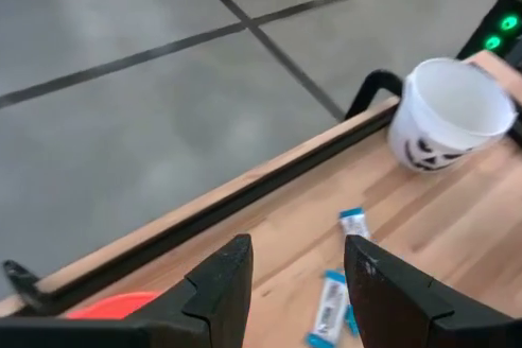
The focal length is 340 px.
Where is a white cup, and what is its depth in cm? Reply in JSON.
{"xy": [455, 115], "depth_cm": 53.2}
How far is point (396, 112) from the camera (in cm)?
53.1
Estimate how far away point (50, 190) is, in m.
1.340
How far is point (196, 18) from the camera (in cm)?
202.5
